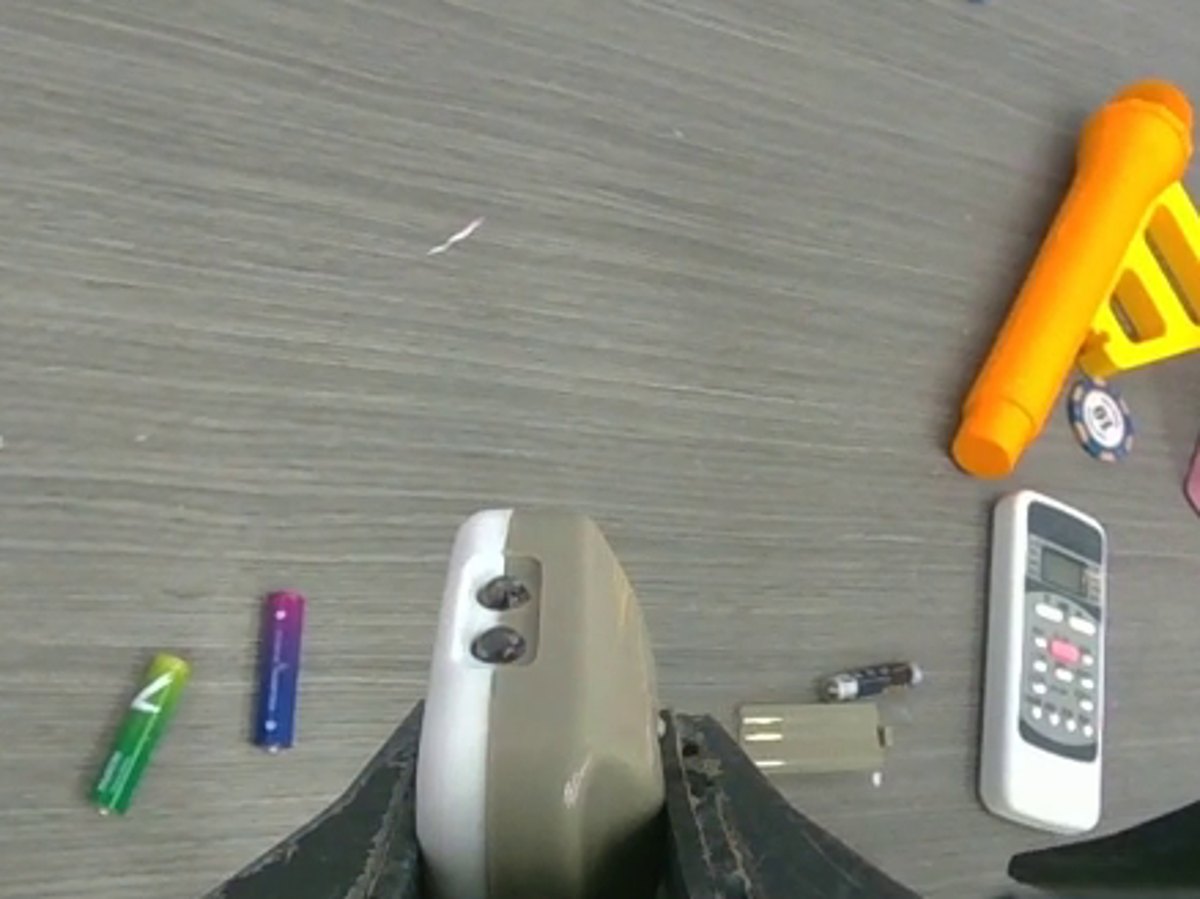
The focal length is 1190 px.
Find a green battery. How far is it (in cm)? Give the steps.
Position in the image: (168, 672)
Endpoints: (101, 812), (176, 656)
Size in the image = √((176 − 101)² + (812 − 656)²) = 173 px
True size ≈ 4.3 cm
Distance = focal length × true size ÷ size in the image = 1190 × 4.3 ÷ 173 = 29.6 cm
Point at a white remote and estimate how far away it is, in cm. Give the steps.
Position in the image: (1047, 587)
Endpoints: (1039, 825), (1049, 499)
Size in the image = √((1049 − 1039)² + (825 − 499)²) = 326 px
True size ≈ 13.3 cm
Distance = focal length × true size ÷ size in the image = 1190 × 13.3 ÷ 326 = 48.5 cm
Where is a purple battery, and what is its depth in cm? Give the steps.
Position in the image: (280, 609)
Endpoints: (271, 749), (284, 594)
Size in the image = √((284 − 271)² + (749 − 594)²) = 156 px
True size ≈ 4.3 cm
Distance = focal length × true size ÷ size in the image = 1190 × 4.3 ÷ 156 = 32.8 cm
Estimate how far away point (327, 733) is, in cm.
33.7
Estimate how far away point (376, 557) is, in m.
0.356
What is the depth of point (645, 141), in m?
0.444
